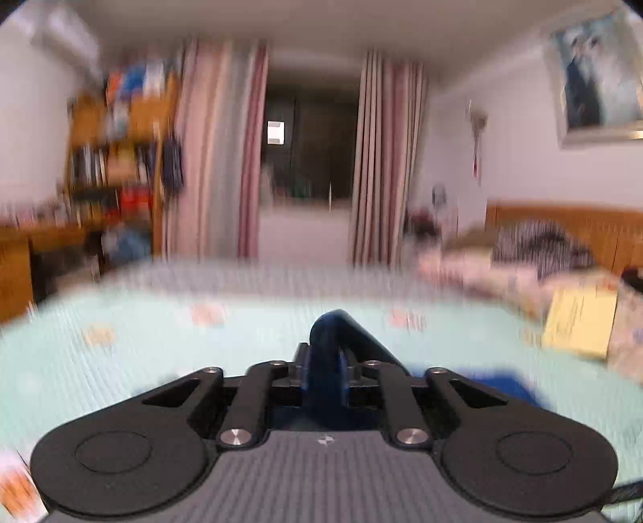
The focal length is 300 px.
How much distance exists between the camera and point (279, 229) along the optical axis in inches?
100.02

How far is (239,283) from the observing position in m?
1.21

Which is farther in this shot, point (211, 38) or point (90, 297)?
point (211, 38)

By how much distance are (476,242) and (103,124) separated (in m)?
2.82

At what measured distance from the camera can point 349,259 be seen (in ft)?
8.68

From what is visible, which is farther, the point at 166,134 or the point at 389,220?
the point at 389,220

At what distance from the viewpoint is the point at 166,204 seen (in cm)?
213.2

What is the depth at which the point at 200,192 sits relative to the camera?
2226 millimetres

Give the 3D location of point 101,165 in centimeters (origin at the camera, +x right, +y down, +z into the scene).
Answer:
(-177.1, -88.4, 176.8)

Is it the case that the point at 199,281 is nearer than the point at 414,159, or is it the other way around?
the point at 199,281

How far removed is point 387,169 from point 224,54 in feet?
6.10

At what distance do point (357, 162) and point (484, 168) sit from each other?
1095mm

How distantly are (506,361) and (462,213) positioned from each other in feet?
6.67

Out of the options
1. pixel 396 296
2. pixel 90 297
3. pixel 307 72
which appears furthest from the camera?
pixel 307 72

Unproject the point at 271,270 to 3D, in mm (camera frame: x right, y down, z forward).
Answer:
(-281, -37, 1544)

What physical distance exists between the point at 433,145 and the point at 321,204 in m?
1.26

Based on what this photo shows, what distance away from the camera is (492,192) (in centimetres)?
192.6

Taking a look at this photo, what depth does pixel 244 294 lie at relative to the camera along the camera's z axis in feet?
3.43

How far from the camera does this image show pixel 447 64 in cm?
224.2

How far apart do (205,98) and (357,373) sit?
2747mm

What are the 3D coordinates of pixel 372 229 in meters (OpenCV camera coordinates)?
(0.414, -0.422, 2.576)

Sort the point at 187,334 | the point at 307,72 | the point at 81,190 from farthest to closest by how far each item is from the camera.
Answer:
1. the point at 307,72
2. the point at 81,190
3. the point at 187,334

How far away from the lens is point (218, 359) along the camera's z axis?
1.788 feet
